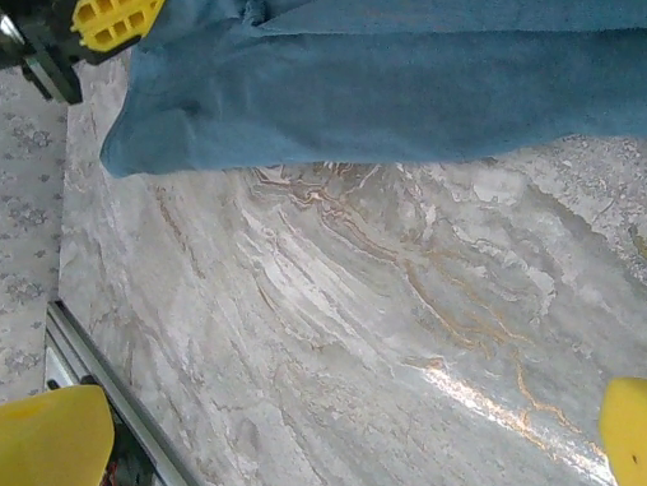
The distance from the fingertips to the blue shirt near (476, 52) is 16.2 cm.
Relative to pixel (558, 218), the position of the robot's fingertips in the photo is lower.
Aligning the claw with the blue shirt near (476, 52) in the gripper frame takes 5.2 cm right and 4.6 cm up.
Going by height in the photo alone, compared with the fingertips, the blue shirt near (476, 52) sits higher.
